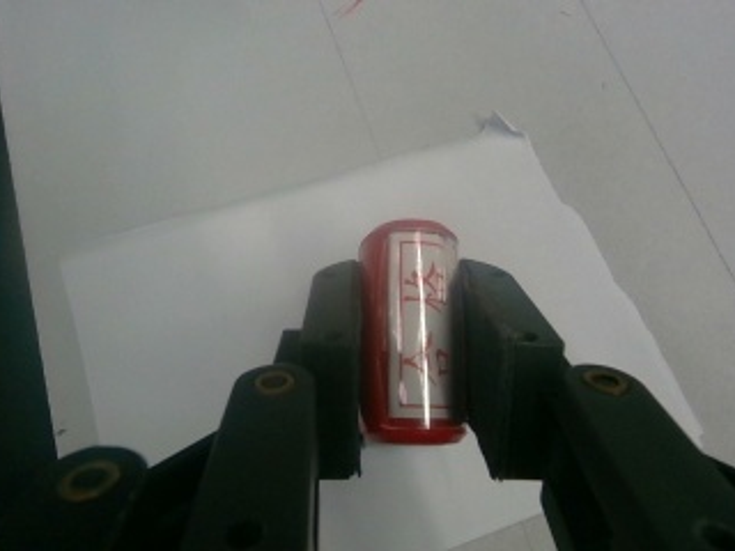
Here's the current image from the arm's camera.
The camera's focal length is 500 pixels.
**Question:** More than 400 mm between the camera and the point at (458, 65)? (yes/no)
**Answer:** No

**Question:** What's the distance from my viewpoint to the red seal stamp seen at (412, 345)? Tell me briefly.
**Answer:** Looks like 90 mm.

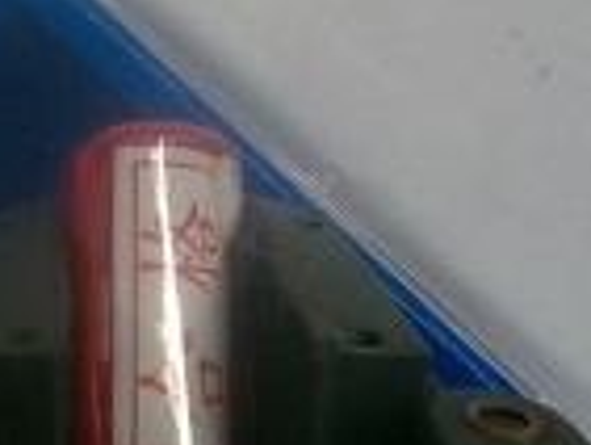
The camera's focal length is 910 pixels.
**Question:** More than 190 mm between the camera and the point at (274, 291)? (yes/no)
**Answer:** No

**Question:** What's the distance from my viewpoint to the point at (337, 23)? Tell me briefly.
**Answer:** Looks like 176 mm.

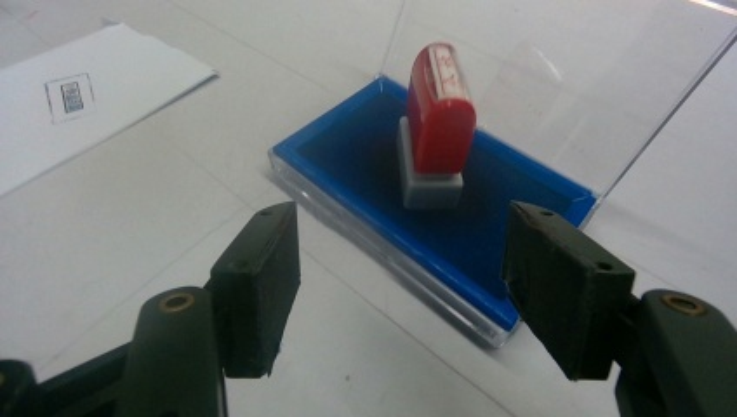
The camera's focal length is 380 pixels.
**Question:** More than 110 mm between the camera and the point at (671, 139)? (yes/no)
**Answer:** Yes

**Question:** What's the distance from my viewpoint to the point at (294, 372)? Tell me briefly.
**Answer:** Looks like 143 mm.

